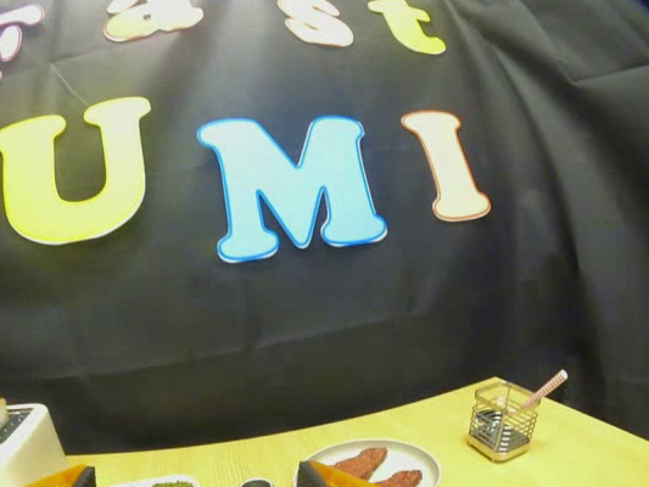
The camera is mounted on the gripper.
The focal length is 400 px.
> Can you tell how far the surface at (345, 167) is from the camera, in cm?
About 79.4 cm.
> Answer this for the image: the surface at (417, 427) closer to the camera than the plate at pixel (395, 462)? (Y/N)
N.
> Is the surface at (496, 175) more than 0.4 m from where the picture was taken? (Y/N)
Y.
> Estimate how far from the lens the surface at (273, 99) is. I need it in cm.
About 77.1 cm.
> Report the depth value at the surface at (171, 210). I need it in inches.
About 25.9 in.
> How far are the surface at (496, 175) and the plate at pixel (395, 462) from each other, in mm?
About 790 mm.
